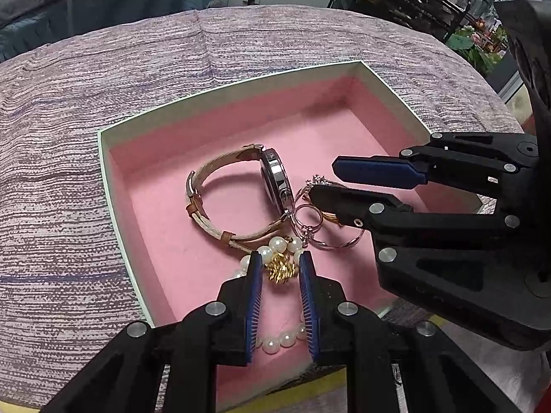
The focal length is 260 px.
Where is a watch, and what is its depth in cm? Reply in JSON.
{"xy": [273, 173], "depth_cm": 13.4}
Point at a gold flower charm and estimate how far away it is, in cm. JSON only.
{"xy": [280, 266], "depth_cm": 13.4}
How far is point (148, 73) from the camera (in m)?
0.204
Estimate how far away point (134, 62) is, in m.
0.208
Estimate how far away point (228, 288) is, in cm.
9.2
